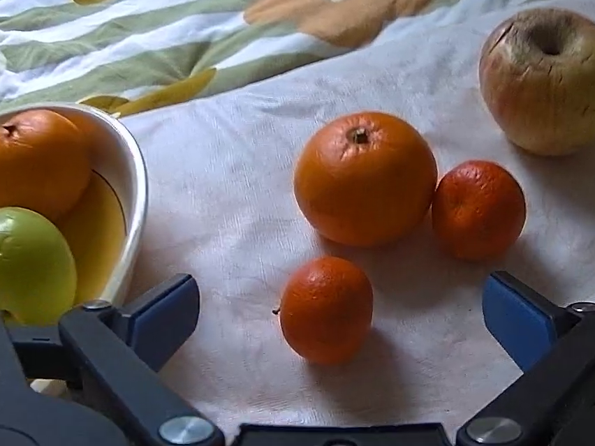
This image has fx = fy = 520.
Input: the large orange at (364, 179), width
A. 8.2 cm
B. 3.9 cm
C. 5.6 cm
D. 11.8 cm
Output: C.
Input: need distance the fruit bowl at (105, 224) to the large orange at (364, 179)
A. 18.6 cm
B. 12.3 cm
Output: B.
